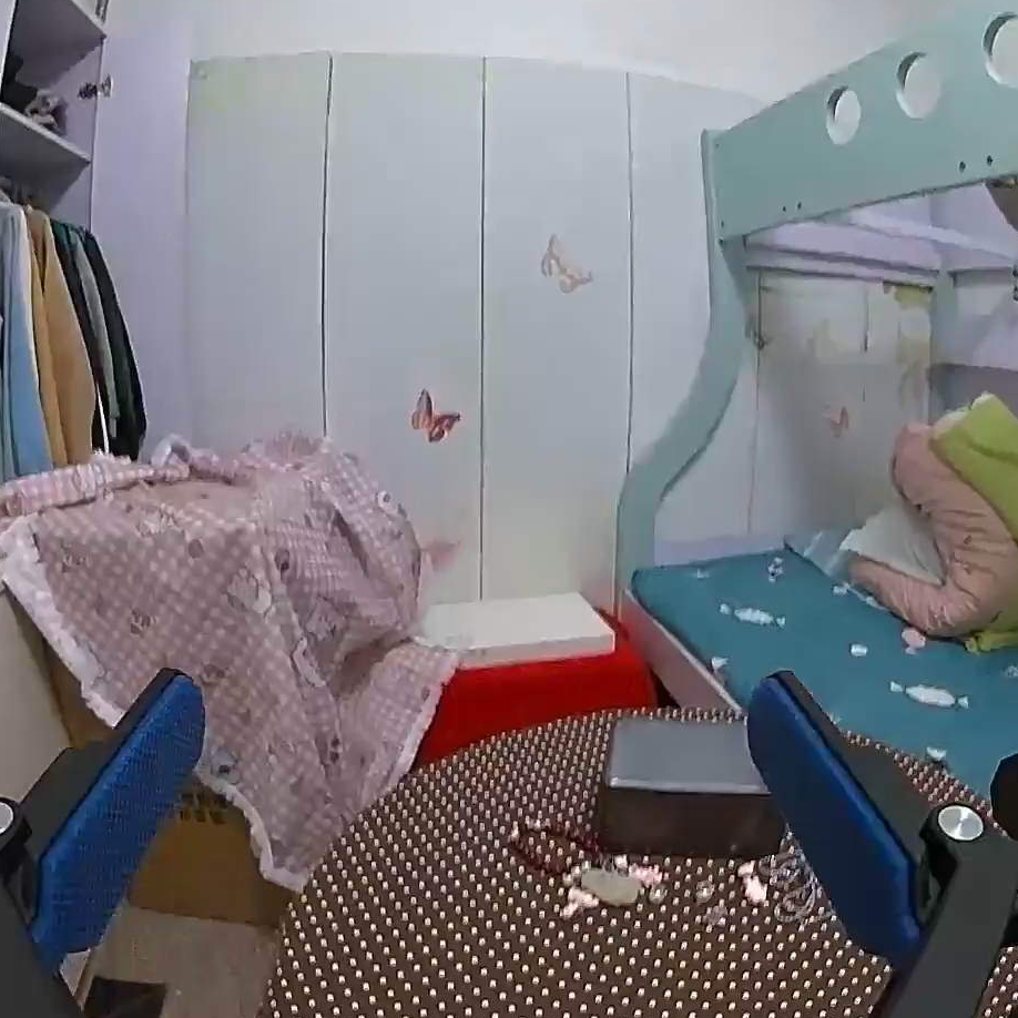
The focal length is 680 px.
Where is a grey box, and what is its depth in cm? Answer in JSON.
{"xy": [682, 790], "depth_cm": 42.9}
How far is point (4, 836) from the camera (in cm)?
6.0
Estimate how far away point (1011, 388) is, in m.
1.530
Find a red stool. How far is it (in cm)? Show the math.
Position in the image: (485, 700)
Edge pixels: (437, 708), (641, 657)
Span in pixels = √((641 - 437)² + (708 - 657)²) = 210 px
Physical span ≈ 48.6 cm
Depth = focal length × physical span / span in pixels = 680 × 48.6 / 210 = 157.4 cm
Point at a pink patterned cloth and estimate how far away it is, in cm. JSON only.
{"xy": [263, 569], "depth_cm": 94.8}
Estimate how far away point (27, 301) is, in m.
1.009
